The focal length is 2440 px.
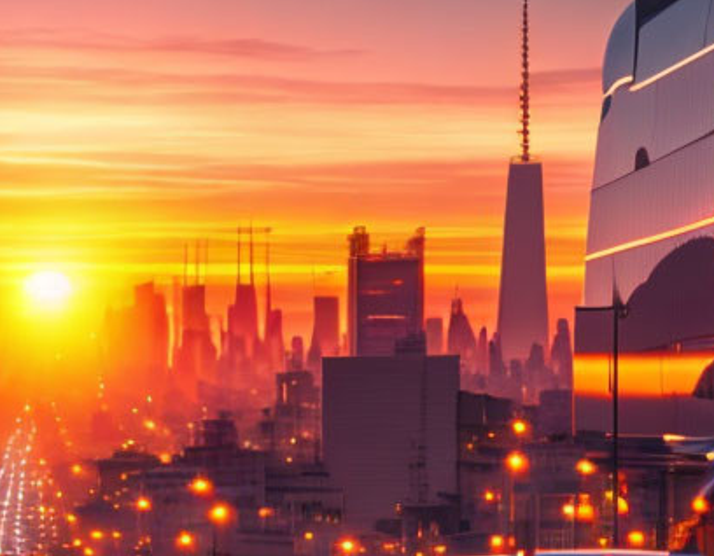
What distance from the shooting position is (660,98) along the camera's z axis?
72612mm

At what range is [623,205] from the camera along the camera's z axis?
77.4 metres

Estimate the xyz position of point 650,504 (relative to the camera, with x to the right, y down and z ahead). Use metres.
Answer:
(9.51, 7.35, 79.23)

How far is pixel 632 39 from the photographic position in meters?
78.9

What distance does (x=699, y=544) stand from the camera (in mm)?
58641

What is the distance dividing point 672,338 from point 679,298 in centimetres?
127

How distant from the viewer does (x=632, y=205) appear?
75989 millimetres

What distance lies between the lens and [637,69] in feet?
252

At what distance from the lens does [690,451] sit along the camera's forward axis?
6171 centimetres

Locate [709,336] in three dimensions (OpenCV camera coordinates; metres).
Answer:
(9.26, 1.54, 64.25)

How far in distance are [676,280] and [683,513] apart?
7.70 metres

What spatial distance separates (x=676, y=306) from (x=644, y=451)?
4.54 metres

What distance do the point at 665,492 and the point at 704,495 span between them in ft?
56.9

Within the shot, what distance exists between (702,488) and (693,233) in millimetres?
16691

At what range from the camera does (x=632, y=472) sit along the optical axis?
7541 centimetres

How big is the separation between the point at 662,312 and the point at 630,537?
9.11m

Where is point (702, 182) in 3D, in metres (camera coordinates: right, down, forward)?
(9.29, -2.56, 65.88)

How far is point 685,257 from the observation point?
6816cm
